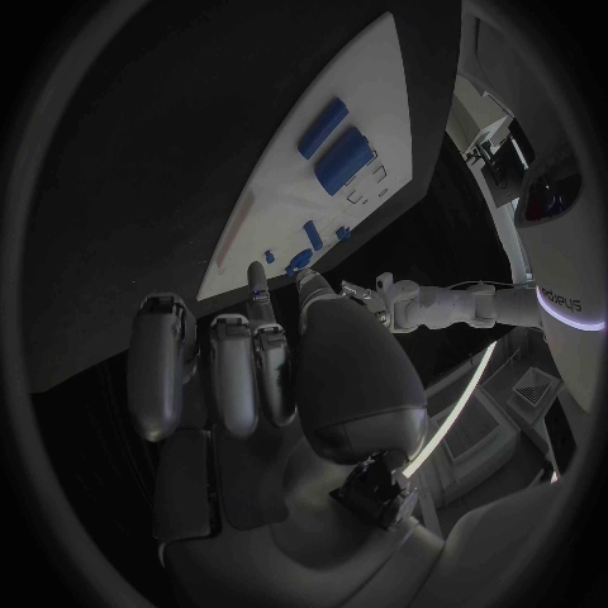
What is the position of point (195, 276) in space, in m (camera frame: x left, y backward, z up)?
(0.154, -0.225, 0.031)

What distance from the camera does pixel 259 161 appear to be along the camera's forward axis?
0.127 metres

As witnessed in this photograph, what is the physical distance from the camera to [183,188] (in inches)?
4.22

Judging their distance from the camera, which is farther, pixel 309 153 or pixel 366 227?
pixel 366 227

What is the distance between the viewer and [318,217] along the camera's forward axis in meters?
0.262

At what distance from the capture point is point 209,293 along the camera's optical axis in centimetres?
28.5

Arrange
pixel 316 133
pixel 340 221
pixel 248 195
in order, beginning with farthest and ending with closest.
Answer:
pixel 340 221, pixel 248 195, pixel 316 133

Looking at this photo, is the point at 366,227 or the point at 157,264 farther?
the point at 366,227

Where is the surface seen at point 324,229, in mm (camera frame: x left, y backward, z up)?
(-51, -332, 119)

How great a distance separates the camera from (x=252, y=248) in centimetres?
21.9

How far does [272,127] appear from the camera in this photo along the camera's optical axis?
0.107m

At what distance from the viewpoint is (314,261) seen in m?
0.530

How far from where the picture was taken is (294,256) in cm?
38.0

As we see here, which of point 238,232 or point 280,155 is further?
point 238,232

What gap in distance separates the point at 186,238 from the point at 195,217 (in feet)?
0.090

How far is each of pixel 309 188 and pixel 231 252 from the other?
11.3cm

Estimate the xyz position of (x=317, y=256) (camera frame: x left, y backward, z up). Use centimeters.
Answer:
(-5.1, -49.1, 10.9)

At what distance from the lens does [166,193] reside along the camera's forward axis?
0.100 m

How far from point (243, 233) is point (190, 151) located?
94 millimetres

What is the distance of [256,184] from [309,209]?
0.103 metres

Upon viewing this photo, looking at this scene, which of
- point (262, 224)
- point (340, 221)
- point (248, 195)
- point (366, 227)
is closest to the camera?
point (248, 195)

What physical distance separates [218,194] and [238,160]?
0.111ft

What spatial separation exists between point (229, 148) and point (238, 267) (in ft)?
0.506
